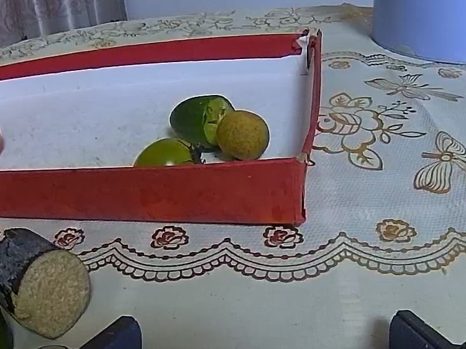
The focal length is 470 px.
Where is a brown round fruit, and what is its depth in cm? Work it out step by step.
Pixel: (243, 134)
Edges: (215, 135), (269, 135)
Apparent size = 269 − 215 = 54 px
Actual size ≈ 2.9 cm
Distance = focal length × actual size ÷ apparent size = 470 × 2.9 ÷ 54 = 25.2 cm
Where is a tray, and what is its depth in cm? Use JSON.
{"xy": [83, 193], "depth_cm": 20.7}
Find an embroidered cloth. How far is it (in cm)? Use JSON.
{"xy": [456, 184], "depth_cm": 23.0}
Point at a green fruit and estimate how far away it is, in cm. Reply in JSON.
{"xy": [166, 154], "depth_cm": 20.8}
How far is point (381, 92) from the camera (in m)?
0.330
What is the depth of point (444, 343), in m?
0.102
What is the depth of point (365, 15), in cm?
53.4
